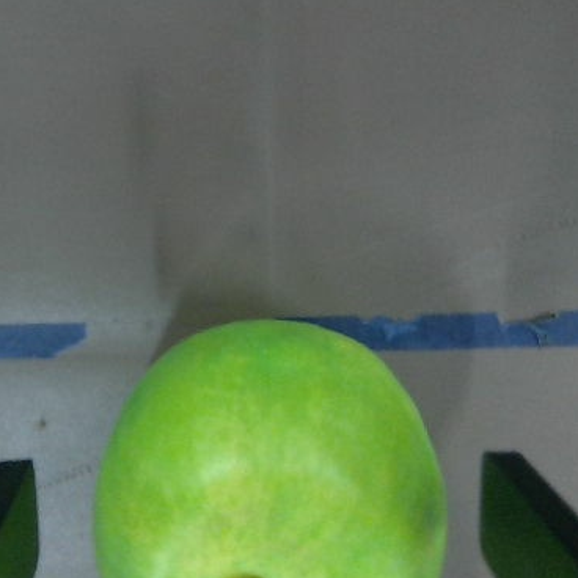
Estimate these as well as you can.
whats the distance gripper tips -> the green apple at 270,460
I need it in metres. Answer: 0.026 metres.
